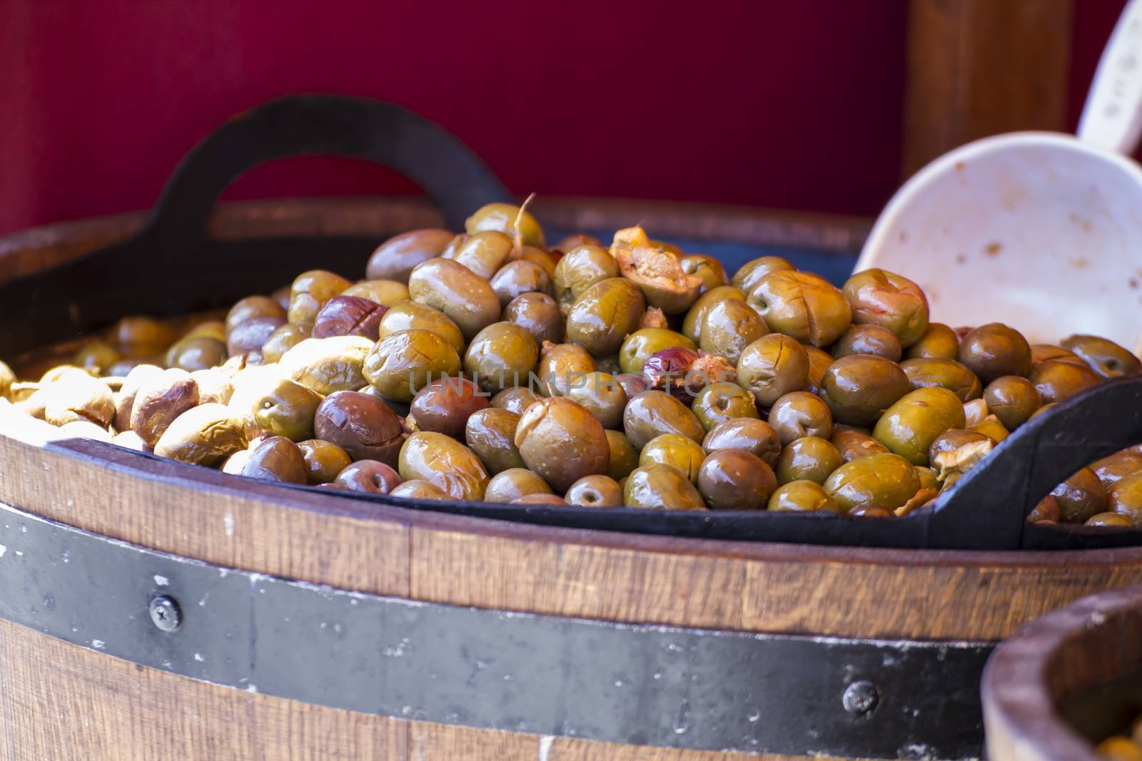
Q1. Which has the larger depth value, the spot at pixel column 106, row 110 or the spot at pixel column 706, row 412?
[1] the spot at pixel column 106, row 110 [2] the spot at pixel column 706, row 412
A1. [1]

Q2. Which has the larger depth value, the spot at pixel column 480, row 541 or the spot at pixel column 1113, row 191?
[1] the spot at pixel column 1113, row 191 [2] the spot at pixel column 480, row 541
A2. [1]

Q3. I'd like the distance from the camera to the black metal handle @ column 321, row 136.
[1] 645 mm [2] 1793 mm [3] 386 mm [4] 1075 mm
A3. [1]

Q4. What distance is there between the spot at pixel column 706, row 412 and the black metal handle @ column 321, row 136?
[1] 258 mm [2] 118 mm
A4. [1]

